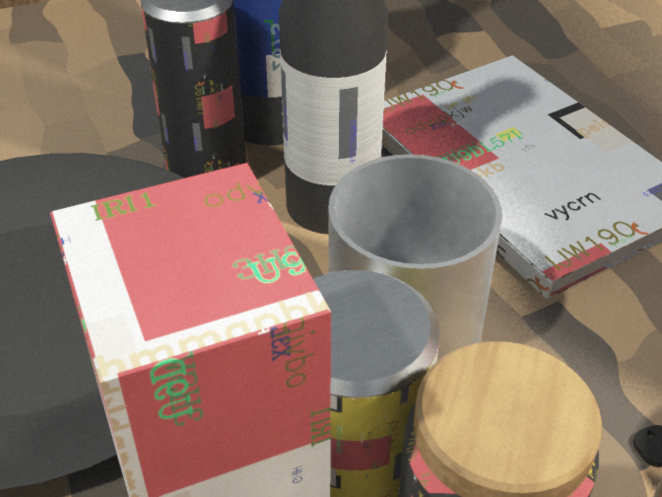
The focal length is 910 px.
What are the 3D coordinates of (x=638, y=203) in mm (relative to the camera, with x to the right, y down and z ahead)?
(194, -28, 573)

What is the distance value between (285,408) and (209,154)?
32.1cm

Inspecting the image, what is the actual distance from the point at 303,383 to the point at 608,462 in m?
0.24

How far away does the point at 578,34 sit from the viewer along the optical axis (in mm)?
750

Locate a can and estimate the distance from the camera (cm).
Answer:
(196,83), 53.4 cm

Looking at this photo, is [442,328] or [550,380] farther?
[442,328]

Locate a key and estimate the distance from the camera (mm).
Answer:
[655, 445], 456 mm

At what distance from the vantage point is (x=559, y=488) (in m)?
0.29

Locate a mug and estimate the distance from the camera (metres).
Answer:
(421, 230), 0.521 metres

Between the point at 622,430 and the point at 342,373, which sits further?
the point at 622,430

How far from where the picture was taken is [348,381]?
0.34 meters

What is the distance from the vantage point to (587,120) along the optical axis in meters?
0.64

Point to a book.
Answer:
(547, 172)

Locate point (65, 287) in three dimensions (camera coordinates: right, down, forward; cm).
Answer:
(-15.5, 2.3, 53.3)

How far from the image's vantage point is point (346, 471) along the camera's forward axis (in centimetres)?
36.9

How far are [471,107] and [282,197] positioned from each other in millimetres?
155

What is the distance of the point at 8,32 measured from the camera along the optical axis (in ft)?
2.46

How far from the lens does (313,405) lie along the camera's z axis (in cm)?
27.9

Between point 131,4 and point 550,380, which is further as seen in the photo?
point 131,4

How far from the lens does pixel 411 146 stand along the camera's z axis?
2.017ft

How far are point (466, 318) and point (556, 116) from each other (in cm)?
23.6
